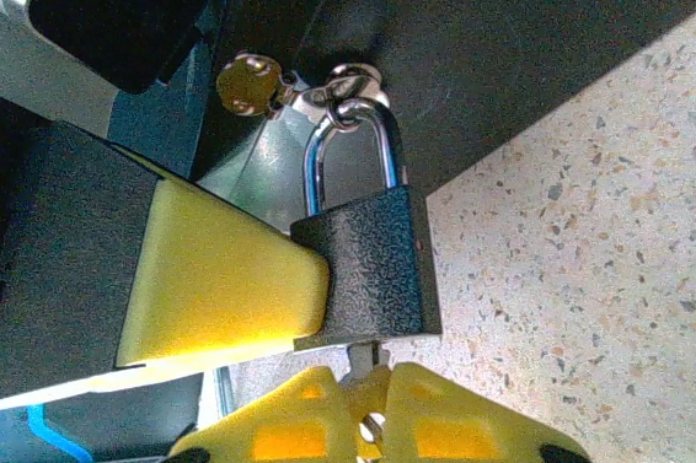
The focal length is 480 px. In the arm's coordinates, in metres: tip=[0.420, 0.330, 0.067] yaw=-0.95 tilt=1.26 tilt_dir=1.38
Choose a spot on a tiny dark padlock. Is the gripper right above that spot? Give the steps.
Tiny dark padlock: pixel (371, 240)
Where the gripper would land: (573, 385)
Error right in the picture ≈ 0.007 m (as if seen from straight overhead; perspective puts the point's pixel left of the landing spot)
Error up in the picture ≈ 0.028 m
Picture right, in the arm's axes = (cos(yaw), sin(yaw)) = (cos(-0.95), sin(-0.95)) = (0.582, -0.813)
Picture up, in the arm's axes = (-sin(yaw), cos(yaw)) = (0.813, 0.582)
Move = error right · picture right + error up · picture up = 0.007 · (0.582, -0.813) + 0.028 · (0.813, 0.582) = (0.027, 0.011) m
Target = tip + move = (0.420, 0.330) + (0.027, 0.011) = (0.447, 0.341) m
Length of the move = √(0.027² + 0.011²) = 0.029 m
Lined up (within 0.02 m)? 0.029 ≥ 0.02, so no
